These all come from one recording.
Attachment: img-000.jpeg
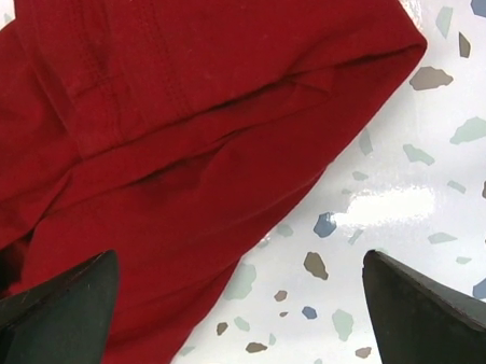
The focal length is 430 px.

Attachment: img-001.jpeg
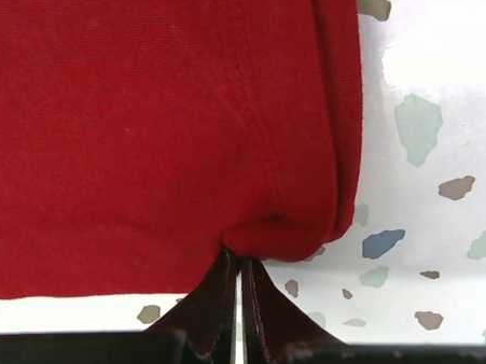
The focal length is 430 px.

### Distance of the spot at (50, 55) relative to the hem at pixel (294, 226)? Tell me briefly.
I'd say 9.0 centimeters.

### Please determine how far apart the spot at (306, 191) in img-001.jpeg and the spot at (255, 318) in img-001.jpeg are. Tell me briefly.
I get 5.2 centimeters.

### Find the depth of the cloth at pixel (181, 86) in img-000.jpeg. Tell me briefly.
20.0 centimeters or so.

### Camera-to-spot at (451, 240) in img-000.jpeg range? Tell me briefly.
I'd say 23.7 centimeters.

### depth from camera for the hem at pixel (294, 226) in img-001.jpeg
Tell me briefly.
Estimated at 13.6 centimeters.

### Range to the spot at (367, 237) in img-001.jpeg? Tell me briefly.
Estimated at 14.0 centimeters.

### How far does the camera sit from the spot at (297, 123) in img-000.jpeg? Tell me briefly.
Maybe 20.8 centimeters.

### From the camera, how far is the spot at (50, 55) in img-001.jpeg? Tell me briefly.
About 12.6 centimeters.

